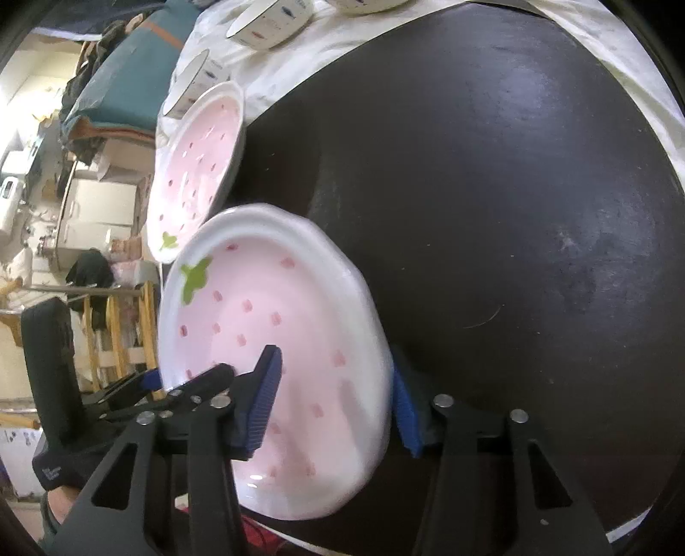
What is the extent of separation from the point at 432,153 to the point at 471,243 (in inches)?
2.02

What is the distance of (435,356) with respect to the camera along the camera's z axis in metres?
0.115

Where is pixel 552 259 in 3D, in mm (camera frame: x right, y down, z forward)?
(96, -11, 85)

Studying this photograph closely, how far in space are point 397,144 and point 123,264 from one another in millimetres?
2264

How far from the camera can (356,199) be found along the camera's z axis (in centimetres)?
14.2

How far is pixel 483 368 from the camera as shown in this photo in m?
0.102

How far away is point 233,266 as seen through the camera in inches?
6.10

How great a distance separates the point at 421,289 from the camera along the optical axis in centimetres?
12.1

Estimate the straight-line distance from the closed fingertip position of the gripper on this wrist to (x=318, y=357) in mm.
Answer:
8

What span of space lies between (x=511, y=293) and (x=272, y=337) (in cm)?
12.9

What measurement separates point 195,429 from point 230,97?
26.2 cm

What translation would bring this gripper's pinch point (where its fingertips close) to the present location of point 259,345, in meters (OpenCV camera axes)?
(-0.046, 0.001, 0.028)

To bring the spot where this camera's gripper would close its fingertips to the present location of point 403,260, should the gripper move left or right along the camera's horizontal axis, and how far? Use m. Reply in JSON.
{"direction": "right", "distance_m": 0.034}

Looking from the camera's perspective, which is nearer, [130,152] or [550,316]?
[550,316]

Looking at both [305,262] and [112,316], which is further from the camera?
[112,316]

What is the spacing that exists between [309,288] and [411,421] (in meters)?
0.078

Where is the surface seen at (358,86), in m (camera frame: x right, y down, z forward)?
(0.018, -0.135, 0.143)

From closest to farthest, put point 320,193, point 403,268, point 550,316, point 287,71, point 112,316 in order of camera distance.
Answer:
point 550,316, point 403,268, point 320,193, point 287,71, point 112,316

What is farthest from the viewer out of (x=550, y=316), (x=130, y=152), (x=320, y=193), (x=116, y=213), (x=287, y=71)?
(x=116, y=213)

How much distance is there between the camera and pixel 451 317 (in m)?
0.112

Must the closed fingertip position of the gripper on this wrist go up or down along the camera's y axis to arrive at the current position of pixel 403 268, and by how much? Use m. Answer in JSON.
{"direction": "up", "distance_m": 0.044}

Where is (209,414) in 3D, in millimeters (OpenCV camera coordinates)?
(-38, 41, 69)

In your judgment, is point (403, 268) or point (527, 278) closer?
point (527, 278)

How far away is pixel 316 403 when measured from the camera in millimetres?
130

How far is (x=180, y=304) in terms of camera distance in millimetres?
168

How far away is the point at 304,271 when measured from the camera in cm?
12.5

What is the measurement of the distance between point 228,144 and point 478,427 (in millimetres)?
269
